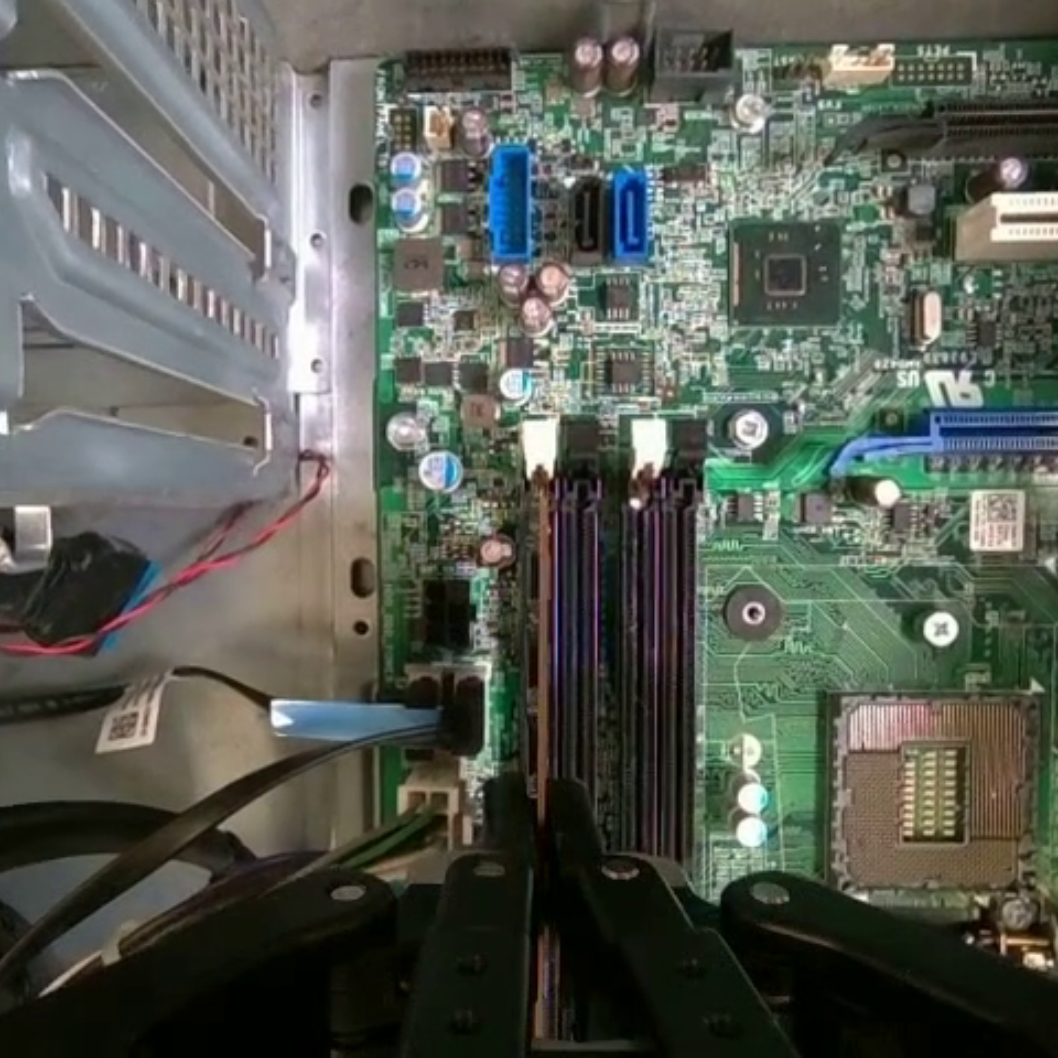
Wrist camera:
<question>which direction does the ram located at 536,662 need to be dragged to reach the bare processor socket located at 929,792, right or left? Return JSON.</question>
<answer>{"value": "right"}</answer>
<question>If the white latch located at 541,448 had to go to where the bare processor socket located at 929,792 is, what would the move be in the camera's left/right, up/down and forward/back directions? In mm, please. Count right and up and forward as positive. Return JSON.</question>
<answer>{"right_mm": 84, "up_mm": -72, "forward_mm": 15}</answer>
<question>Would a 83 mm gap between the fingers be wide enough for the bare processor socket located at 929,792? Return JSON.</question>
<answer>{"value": true}</answer>
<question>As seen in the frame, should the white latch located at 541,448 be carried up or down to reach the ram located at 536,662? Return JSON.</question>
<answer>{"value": "down"}</answer>
